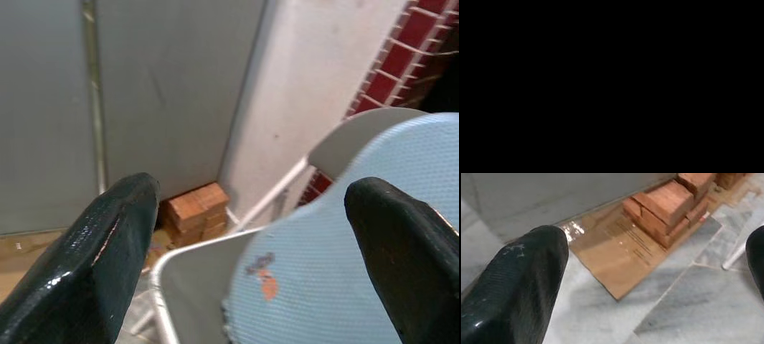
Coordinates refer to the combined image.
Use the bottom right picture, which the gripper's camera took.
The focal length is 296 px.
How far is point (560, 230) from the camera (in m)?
0.099
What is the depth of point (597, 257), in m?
0.858
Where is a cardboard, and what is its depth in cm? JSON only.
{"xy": [621, 250], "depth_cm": 86.9}
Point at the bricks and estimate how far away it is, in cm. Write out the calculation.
Pixel: (672, 203)
Opposite edges: (653, 212), (679, 183)
Apparent span = sqrt((679 - 653)**2 + (212 - 183)**2) = 39 px
Physical span ~ 10.1 cm
Distance = focal length * physical span / apparent span = 296 * 10.1 / 39 = 76.7 cm
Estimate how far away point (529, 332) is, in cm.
7.0
